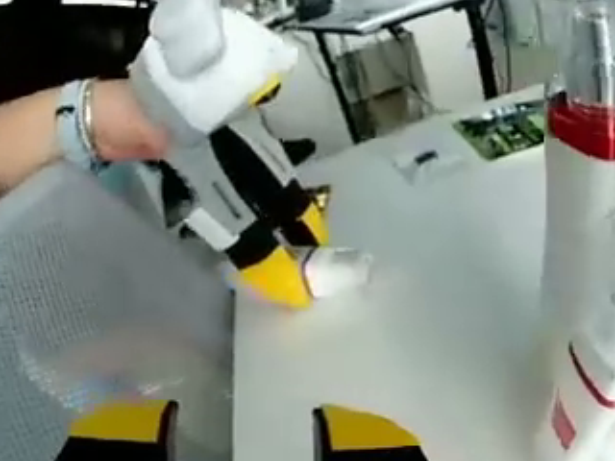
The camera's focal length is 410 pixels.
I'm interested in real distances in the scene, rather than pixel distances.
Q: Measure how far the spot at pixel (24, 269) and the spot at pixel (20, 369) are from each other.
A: 6 cm.
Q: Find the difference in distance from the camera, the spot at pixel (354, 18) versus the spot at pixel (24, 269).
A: 39 cm.
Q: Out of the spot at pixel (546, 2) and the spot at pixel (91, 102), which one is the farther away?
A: The spot at pixel (546, 2).
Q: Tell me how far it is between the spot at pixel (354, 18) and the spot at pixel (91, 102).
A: 48 cm.
